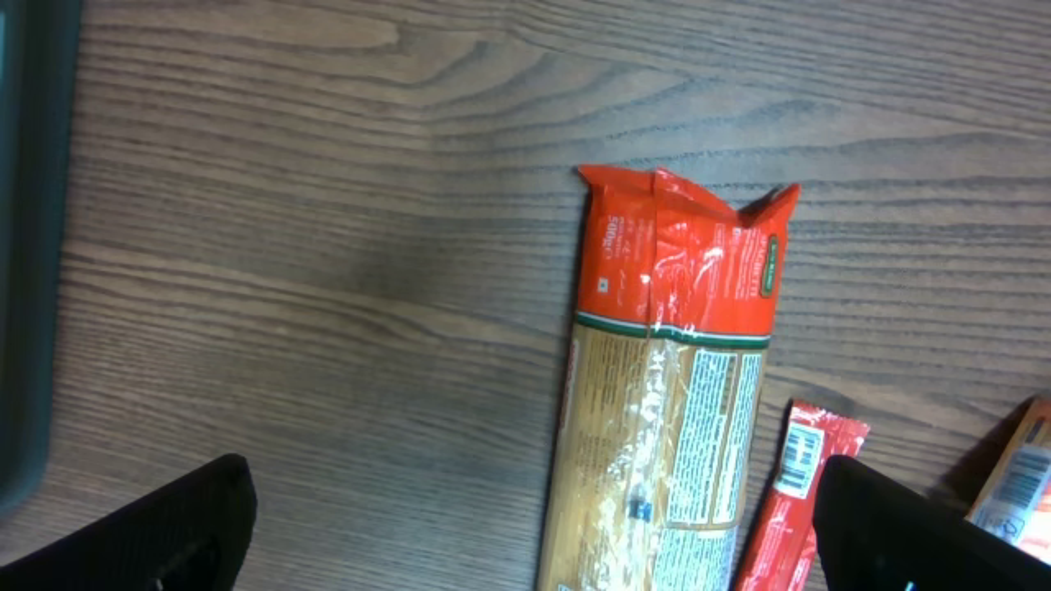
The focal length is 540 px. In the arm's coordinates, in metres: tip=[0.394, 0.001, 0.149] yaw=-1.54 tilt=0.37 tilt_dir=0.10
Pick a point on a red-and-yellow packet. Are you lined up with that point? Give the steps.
Red-and-yellow packet: at (823, 435)
Where the gripper would land: (533, 339)
Gap right in the picture ≈ 0.136 m
Gap up in the picture ≈ -0.043 m
Picture right, in the arm's axes = (cos(yaw), sin(yaw)) = (cos(-1.54), sin(-1.54)) = (0.031, -1.000)
Picture up, in the arm's axes = (-sin(yaw), cos(yaw)) = (1.000, 0.031)
Move = gap right * picture right + gap up * picture up = 0.136 * (0.031, -1.000) + (-0.043) * (1.000, 0.031) = (-0.039, -0.137) m
New position = tip + move = (0.394, 0.001) + (-0.039, -0.137) = (0.355, -0.136) m
Distance to move = sqrt((-0.039)^2 + (-0.137)^2) = 0.142 m
Lined up (within 0.02 m)? 0.142 >= 0.02, so no
